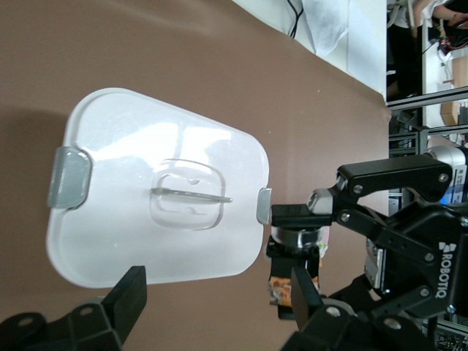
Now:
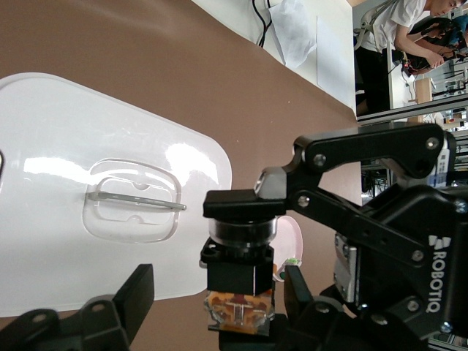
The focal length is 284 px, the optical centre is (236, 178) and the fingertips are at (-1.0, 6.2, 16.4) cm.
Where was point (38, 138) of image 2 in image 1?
[115, 144]
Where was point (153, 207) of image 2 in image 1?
[203, 200]
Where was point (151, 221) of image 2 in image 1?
[202, 212]
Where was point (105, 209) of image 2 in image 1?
[166, 202]
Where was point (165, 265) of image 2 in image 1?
[213, 249]
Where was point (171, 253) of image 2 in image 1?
[218, 239]
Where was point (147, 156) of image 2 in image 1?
[198, 155]
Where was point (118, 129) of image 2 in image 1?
[174, 132]
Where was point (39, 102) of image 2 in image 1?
[115, 113]
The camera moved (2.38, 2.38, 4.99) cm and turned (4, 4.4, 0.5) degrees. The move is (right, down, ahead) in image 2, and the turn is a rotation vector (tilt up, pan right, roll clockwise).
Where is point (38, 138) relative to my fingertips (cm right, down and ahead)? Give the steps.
Match in image 1: (115, 144)
Lens distortion: small
Corrected for the turn = (115, 144) rotated by (-4, -4.4, -0.5) degrees = (89, 164)
Shift in x = 89 - 38 = 51 px
Pixels from centre = 89 - 236 = -147 px
Depth = (focal length * move right - pixels from centre * move ahead) / shift = (284 * 2.38 - (-147) * 4.99) / 51 = (675.92 - (-733.53)) / 51 = 1409.45 / 51 = 27.6 cm
Right of the camera: about -19.4 cm
Down from the camera: about -4.0 cm
Offset = (right, down, depth) - fingertips = (-19.4, -4.0, 27.6) - (-1.0, 6.2, 16.4) = (-18.4, -10.2, 11.2) cm
Would closing now pinch that exact spot? no
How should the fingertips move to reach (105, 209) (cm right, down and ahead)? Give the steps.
Match in image 1: (166, 202)
Lens distortion: small
Corrected for the turn = (166, 202) rotated by (-4, -4.4, -0.5) degrees = (142, 224)
Shift in x = 142 - 105 = 37 px
Pixels from centre = 142 - 236 = -94 px
Depth = (focal length * move right - pixels from centre * move ahead) / shift = (284 * 2.38 - (-94) * 4.99) / 37 = (675.92 - (-469.06)) / 37 = 1144.98 / 37 = 30.9 cm
Right of the camera = (x - centre x) * depth / focal length = (105 - 236) * 30.9 / 284 = -14.3 cm
Down from the camera = (y - centre y) * depth / focal length = (209 - 178) * 30.9 / 284 = 3.4 cm
Offset = (right, down, depth) - fingertips = (-14.3, 3.4, 30.9) - (-1.0, 6.2, 16.4) = (-13.3, -2.8, 14.5) cm
Would closing now pinch that exact spot? no
